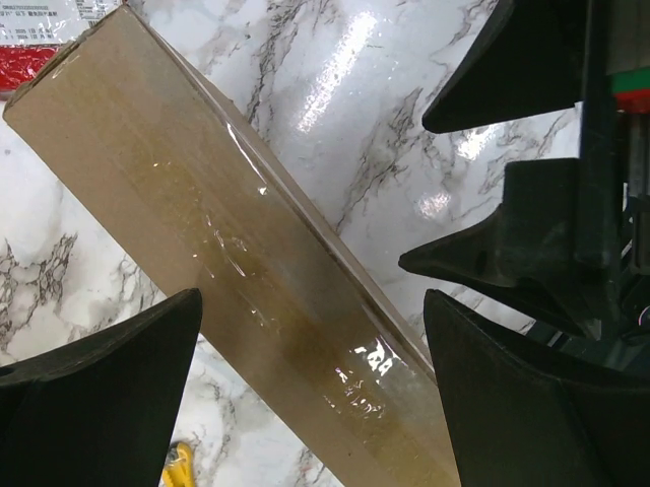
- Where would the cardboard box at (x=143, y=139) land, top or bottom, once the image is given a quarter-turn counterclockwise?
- Bottom
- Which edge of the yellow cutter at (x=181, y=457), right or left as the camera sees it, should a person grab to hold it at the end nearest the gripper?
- Right
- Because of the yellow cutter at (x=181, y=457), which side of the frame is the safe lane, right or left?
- Right
